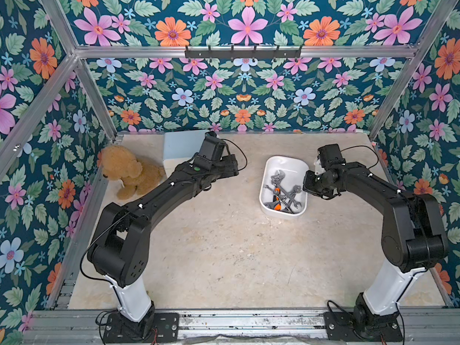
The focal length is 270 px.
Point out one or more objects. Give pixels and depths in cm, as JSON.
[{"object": "black hook rail", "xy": [209, 54], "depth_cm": 94.8}, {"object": "brown teddy bear", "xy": [115, 162], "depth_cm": 89.7}, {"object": "aluminium front rail", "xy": [412, 338], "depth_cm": 73.3}]
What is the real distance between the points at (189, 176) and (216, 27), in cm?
54.6
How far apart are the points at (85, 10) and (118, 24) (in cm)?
10.3
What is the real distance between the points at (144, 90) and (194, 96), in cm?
20.0
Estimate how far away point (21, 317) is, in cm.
74.2
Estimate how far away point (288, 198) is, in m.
1.00
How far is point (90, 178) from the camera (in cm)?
110.9
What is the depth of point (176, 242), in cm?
91.8
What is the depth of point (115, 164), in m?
0.89
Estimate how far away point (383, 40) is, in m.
0.94
